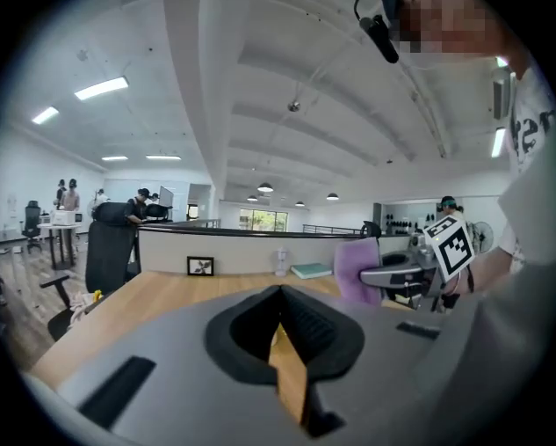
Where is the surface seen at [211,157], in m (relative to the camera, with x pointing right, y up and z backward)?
(-1.227, 1.207, -2.125)

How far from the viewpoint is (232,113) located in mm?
2558

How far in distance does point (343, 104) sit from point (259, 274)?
3254 millimetres

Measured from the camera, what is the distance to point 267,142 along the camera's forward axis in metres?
3.739

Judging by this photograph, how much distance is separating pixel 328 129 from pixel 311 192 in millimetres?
3612

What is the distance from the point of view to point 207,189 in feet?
14.957

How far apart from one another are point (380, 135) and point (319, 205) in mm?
4183

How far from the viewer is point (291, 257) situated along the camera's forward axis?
920 mm

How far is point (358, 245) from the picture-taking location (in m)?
0.225

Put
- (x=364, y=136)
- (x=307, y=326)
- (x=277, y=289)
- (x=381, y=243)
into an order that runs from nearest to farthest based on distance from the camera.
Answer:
(x=307, y=326) < (x=277, y=289) < (x=381, y=243) < (x=364, y=136)

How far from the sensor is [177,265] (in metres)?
0.644

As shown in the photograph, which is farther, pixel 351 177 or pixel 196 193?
pixel 351 177

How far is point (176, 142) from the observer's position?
3.156m

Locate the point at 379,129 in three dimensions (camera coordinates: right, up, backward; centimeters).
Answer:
(251.5, 228.9, -235.2)

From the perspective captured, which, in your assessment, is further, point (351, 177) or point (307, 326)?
point (351, 177)

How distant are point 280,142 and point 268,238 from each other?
383.0cm

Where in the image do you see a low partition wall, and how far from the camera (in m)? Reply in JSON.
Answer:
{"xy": [252, 255], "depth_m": 0.814}

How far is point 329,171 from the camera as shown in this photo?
16.393 ft
